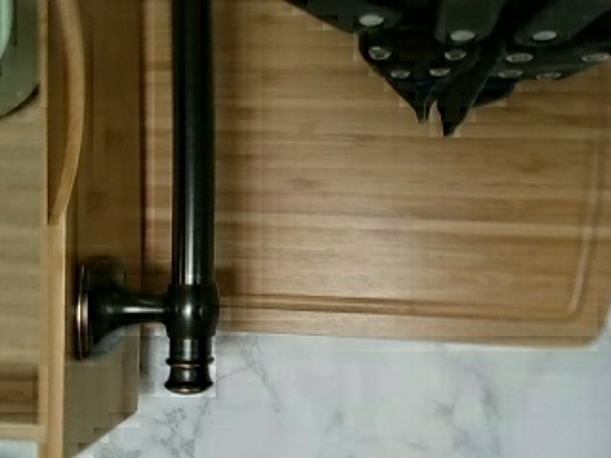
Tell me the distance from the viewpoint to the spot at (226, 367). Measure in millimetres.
Somewhere near 393 mm.
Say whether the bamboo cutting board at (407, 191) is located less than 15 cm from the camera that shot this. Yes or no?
No
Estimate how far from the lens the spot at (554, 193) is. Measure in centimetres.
Maybe 35.2 cm.
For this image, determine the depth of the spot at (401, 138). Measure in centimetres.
Looks like 36.1 cm.
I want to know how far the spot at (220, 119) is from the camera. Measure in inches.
The depth is 14.7 in.
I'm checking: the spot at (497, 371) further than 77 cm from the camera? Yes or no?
No
